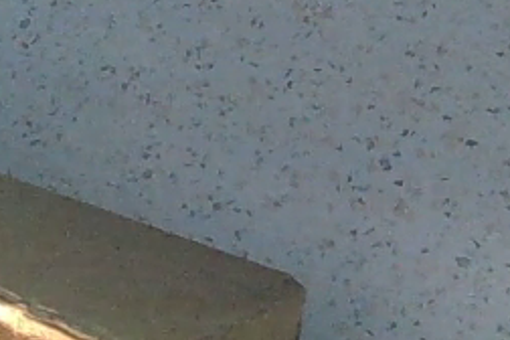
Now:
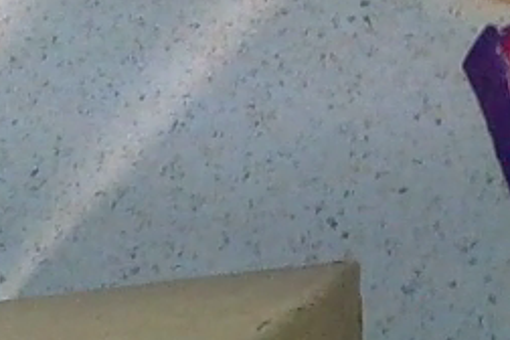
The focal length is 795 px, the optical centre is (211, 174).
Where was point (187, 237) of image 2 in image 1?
[212, 147]
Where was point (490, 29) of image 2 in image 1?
out of view
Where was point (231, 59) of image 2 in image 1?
out of view
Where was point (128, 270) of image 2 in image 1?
[140, 172]
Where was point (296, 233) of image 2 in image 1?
[342, 169]
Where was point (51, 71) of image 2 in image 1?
out of view
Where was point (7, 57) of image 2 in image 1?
out of view
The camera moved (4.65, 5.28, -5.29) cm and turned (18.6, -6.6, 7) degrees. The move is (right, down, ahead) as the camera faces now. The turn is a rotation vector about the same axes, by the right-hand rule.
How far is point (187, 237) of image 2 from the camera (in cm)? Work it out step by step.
In image 1: (212, 147)
Lens distortion: small
With the camera's turn undone = (212, 147) rotated by (-18.6, 6.6, -7) degrees = (320, 406)
Parallax in y = 406 − 237 = 169 px
Pixels from centre = 406 − 174 = 232 px
Depth = (focal length × move down − pixels from centre × move ahead) ÷ parallax = (795 × 5.28 − 232 × (-5.29)) ÷ 169 = (4197.6 − (-1227.28)) ÷ 169 = 5424.88 ÷ 169 = 32.1 cm
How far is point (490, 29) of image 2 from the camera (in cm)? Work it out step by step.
In image 1: out of view, so can't triangulate
Depth ≈ 28.6 cm
